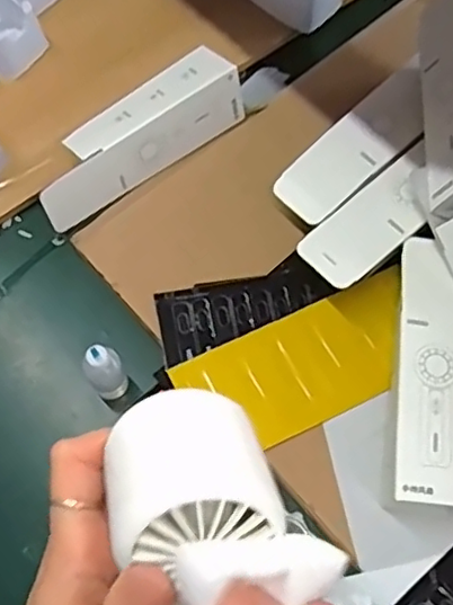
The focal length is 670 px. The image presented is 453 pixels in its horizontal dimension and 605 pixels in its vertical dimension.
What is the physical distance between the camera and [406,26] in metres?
0.813

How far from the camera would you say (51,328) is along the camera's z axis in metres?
0.681

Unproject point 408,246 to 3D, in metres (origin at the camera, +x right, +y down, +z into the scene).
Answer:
(0.165, -0.048, 0.623)

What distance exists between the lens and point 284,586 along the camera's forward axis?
0.664 ft

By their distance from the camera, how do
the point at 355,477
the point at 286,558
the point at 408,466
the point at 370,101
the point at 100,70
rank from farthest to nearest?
the point at 100,70, the point at 370,101, the point at 355,477, the point at 408,466, the point at 286,558

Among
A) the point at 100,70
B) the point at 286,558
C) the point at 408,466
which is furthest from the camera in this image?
the point at 100,70

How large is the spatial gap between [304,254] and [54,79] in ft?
1.275

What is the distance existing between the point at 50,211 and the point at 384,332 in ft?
1.141

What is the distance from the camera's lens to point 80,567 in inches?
8.58

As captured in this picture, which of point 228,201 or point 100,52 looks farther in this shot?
point 100,52

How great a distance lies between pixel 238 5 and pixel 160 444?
0.747 meters

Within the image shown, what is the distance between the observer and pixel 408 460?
1.782 ft

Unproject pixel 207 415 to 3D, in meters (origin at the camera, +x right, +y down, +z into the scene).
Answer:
(-0.006, 0.038, 0.222)

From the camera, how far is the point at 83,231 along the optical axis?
70.8 centimetres

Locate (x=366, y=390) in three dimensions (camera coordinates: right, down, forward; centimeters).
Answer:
(13.1, 8.4, 62.3)

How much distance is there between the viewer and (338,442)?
607 mm

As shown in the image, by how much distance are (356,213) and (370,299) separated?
8.3 cm

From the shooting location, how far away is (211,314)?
2.137 feet

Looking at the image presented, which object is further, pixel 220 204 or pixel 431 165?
pixel 220 204

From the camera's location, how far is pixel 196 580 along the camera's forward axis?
0.188 m

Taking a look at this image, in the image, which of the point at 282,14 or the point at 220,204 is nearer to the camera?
the point at 220,204

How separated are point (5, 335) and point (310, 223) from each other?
32.7 centimetres

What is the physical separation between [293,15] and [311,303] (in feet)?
1.184
